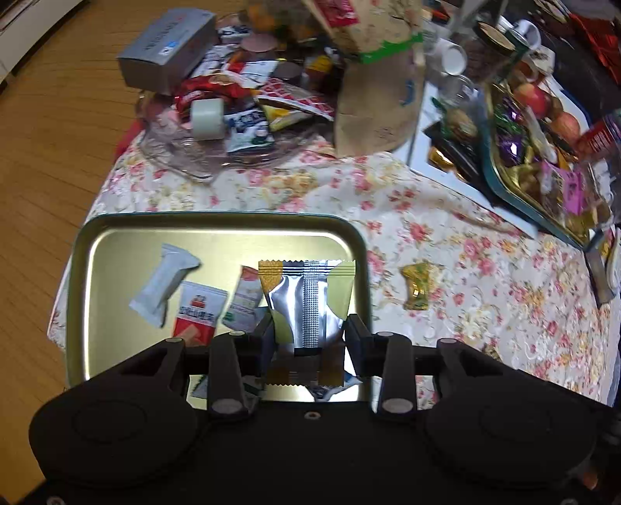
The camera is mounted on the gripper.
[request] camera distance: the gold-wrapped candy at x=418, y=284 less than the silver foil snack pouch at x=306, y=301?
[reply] No.
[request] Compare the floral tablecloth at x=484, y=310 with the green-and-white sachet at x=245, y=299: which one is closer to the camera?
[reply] green-and-white sachet
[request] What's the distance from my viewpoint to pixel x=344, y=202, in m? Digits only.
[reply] 0.298
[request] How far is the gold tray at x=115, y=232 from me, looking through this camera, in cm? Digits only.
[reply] 25.6
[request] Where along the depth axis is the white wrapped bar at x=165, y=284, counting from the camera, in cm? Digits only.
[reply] 23.6
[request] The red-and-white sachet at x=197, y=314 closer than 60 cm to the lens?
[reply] Yes.
